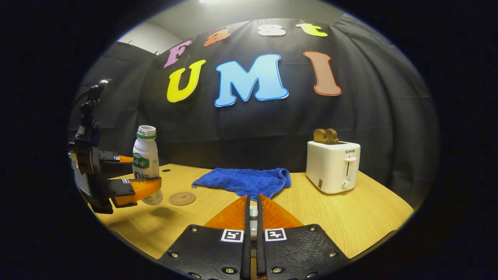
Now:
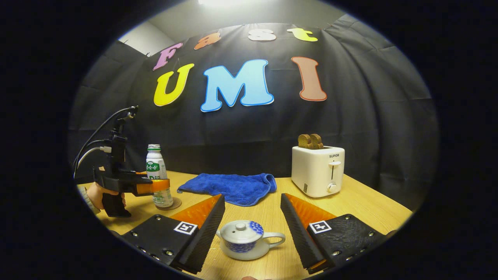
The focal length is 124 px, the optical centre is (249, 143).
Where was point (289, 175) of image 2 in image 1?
[304, 170]
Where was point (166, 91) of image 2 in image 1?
[179, 88]
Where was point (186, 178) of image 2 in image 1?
[201, 173]
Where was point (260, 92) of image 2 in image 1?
[274, 86]
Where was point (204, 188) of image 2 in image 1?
[219, 182]
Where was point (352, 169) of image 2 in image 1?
[366, 166]
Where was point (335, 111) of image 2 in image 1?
[350, 106]
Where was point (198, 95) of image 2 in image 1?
[212, 90]
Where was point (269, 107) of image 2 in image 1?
[284, 102]
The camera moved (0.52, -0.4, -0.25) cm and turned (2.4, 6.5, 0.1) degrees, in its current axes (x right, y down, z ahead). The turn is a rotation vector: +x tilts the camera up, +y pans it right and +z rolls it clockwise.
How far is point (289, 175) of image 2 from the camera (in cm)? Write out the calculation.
Match in image 1: (304, 170)
Lens distortion: too large to triangulate
Depth by eye ~ 54.4 cm
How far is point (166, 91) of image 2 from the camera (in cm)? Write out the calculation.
Match in image 1: (179, 88)
Lens distortion: too large to triangulate
Depth by eye ~ 60.6 cm
